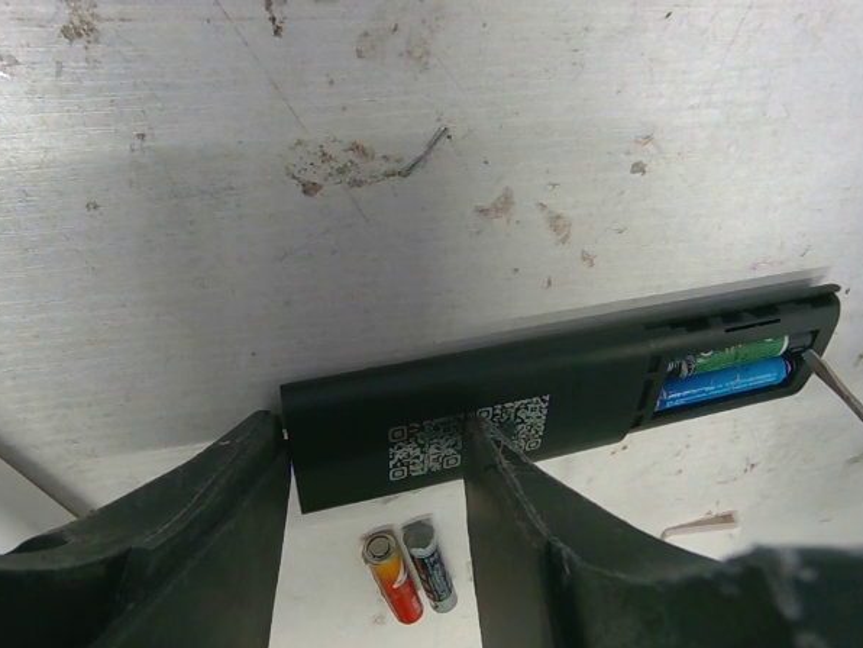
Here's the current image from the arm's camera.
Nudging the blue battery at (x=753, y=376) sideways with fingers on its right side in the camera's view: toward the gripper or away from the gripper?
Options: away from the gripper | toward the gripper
toward the gripper
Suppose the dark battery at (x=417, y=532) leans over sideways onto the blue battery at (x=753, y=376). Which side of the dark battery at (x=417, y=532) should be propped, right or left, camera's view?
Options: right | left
right
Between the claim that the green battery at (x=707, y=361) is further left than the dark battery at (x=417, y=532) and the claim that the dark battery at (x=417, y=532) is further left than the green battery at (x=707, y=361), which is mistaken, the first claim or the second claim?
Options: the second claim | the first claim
the first claim
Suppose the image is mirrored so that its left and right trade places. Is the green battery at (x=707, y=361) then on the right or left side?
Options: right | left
left
